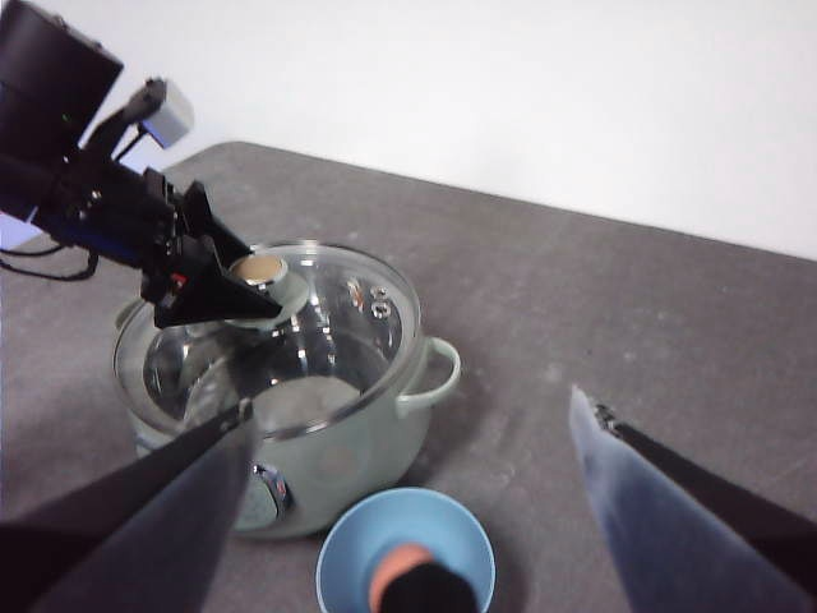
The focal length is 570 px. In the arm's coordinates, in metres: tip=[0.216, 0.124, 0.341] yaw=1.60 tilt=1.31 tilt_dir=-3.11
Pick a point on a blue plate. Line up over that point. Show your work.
Blue plate: at (351, 562)
Where the gripper would land: below the picture
Offset right in the picture ≈ -0.046 m
Offset up in the picture ≈ 0.135 m
Picture right, in the arm's axes = (cos(yaw), sin(yaw)) = (cos(1.60), sin(1.60)) = (-0.029, 1.000)
Picture up, in the arm's axes = (-sin(yaw), cos(yaw)) = (-1.000, -0.029)
Move = offset right × picture right + offset up × picture up = -0.046 × (-0.029, 1.000) + 0.135 × (-1.000, -0.029) = (-0.134, -0.050) m
Goal = tip + move = (0.216, 0.124) + (-0.134, -0.050) = (0.082, 0.074) m
Distance to move = √((-0.134)² + (-0.050)²) = 0.143 m
Already lined up (within 0.02 m)? 0.143 ≥ 0.02, so no
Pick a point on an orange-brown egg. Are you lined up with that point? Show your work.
Orange-brown egg: at (397, 562)
Where the gripper would land: below the picture
Offset right in the picture ≈ -0.012 m
Offset up in the picture ≈ 0.131 m
Picture right, in the arm's axes = (cos(yaw), sin(yaw)) = (cos(1.60), sin(1.60)) = (-0.029, 1.000)
Picture up, in the arm's axes = (-sin(yaw), cos(yaw)) = (-1.000, -0.029)
Move = offset right × picture right + offset up × picture up = -0.012 × (-0.029, 1.000) + 0.131 × (-1.000, -0.029) = (-0.131, -0.016) m
Goal = tip + move = (0.216, 0.124) + (-0.131, -0.016) = (0.085, 0.108) m
Distance to move = √((-0.131)² + (-0.016)²) = 0.132 m
Lined up (within 0.02 m)? 0.132 ≥ 0.02, so no
